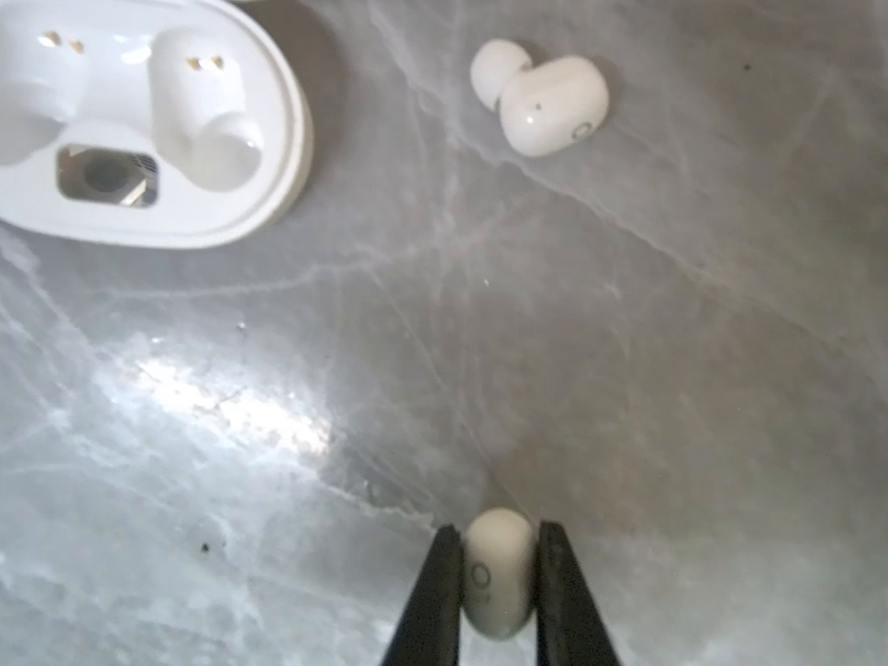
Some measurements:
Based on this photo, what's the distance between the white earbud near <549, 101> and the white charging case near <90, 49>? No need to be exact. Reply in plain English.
0.08 m
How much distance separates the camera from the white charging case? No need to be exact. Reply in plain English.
Looks like 0.07 m.
